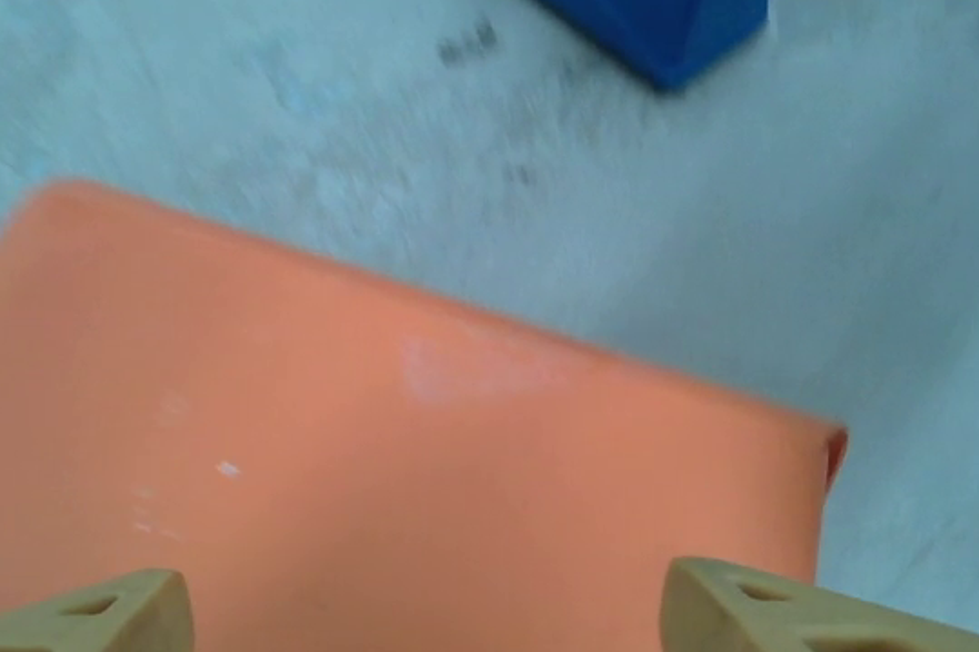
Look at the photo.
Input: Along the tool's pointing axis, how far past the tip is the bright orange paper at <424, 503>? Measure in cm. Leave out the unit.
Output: 5
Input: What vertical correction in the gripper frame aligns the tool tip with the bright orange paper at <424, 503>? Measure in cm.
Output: down 3
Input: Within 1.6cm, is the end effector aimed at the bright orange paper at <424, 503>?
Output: no
